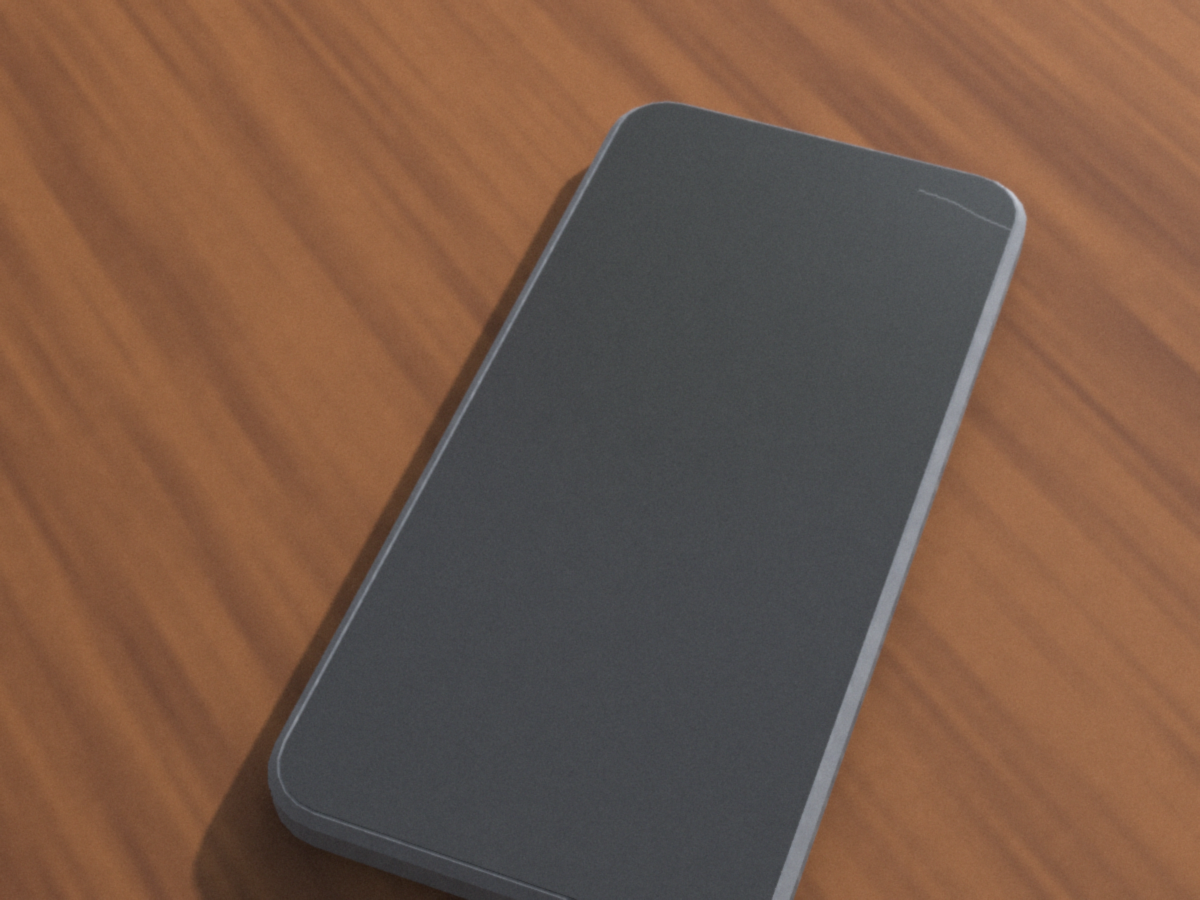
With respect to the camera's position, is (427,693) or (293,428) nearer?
(427,693)

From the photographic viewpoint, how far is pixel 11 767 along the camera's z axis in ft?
0.975

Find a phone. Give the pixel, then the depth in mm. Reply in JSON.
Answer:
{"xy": [661, 527], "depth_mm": 312}

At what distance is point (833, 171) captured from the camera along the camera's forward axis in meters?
0.358

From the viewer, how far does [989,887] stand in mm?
283

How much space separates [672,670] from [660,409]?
0.048 m

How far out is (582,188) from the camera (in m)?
0.357

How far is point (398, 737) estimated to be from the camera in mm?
290

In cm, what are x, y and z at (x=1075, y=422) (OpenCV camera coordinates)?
(7.5, -0.4, 33.4)

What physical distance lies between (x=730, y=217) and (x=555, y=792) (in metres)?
0.112

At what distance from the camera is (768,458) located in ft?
1.048

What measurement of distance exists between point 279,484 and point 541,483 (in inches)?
1.68

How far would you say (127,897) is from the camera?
284 mm

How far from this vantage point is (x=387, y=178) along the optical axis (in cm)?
37.1

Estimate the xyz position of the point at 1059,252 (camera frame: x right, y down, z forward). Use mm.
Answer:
(78, -33, 357)

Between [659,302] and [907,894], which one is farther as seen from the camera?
[659,302]

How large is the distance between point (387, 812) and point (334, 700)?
0.020 meters

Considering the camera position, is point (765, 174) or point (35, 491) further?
point (765, 174)
